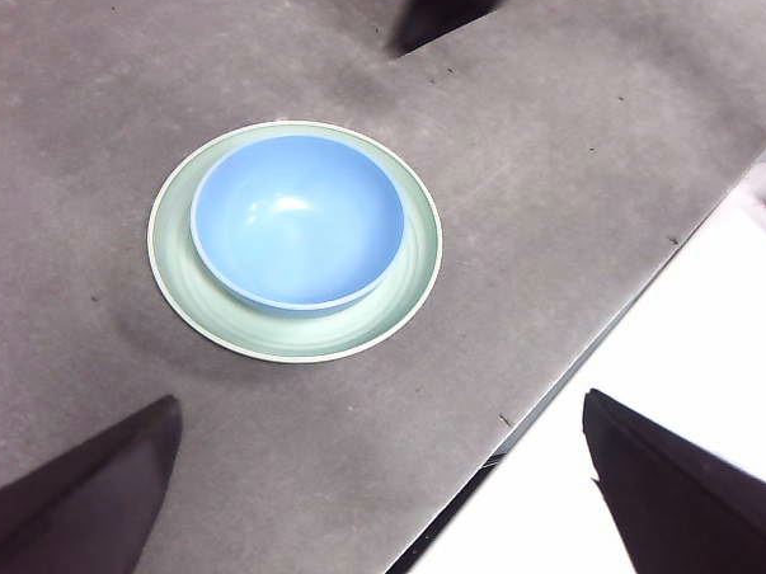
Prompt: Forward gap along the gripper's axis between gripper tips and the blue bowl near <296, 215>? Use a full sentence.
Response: Ignoring sideways offset, the blue bowl near <296, 215> is ahead of the fingertips along the gripper's pointing direction by 30.8 centimetres.

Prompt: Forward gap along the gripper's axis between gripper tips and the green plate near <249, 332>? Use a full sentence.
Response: Ignoring sideways offset, the green plate near <249, 332> is ahead of the fingertips along the gripper's pointing direction by 22.5 centimetres.

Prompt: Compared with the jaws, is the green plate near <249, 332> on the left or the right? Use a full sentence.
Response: For alignment with the green plate near <249, 332>, the direction of travel is left.

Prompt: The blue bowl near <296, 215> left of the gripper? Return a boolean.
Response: true

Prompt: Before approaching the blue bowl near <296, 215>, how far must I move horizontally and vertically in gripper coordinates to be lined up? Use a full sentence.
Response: The sideways and vertical offset from the gripper's axis to the blue bowl near <296, 215> is 6.6 centimetres left and 4.0 centimetres down.

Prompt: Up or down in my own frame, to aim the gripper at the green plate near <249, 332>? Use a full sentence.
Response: In the gripper's own frame, the vertical direction toward the green plate near <249, 332> is down.

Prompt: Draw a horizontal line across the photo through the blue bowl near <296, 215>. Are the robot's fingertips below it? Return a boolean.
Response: True.

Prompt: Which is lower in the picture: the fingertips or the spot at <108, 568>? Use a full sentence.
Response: The spot at <108, 568> is lower in the picture.

